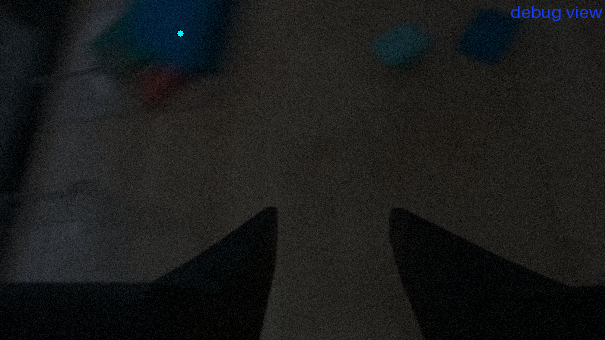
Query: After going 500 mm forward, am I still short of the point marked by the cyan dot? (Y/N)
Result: N.
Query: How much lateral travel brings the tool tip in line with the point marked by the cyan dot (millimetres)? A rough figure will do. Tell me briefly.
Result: Looks like 132 mm left.
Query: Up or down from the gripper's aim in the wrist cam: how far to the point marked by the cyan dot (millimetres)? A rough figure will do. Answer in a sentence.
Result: Go 82 mm up.
